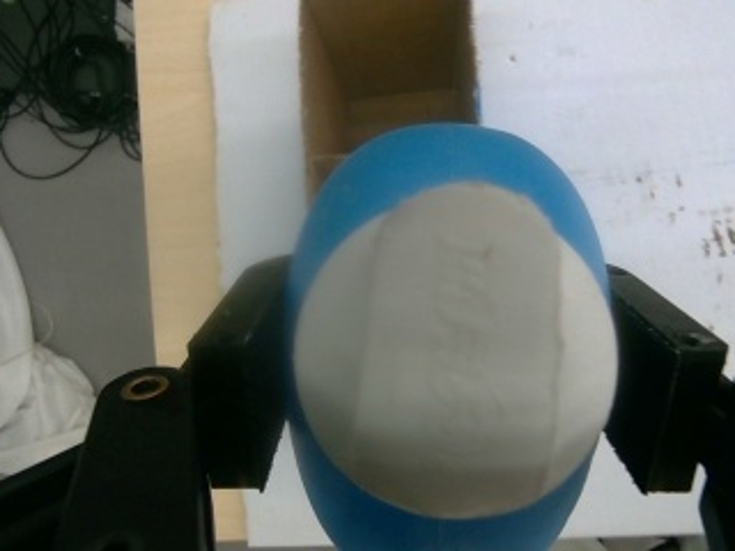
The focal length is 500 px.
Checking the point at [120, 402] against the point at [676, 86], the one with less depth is the point at [120, 402].
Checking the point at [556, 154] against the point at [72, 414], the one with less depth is the point at [556, 154].
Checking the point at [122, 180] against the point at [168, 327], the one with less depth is the point at [168, 327].
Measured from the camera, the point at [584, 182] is 415 millimetres away.
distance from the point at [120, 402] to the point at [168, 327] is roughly 449 millimetres
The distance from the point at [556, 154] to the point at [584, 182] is 33 millimetres.
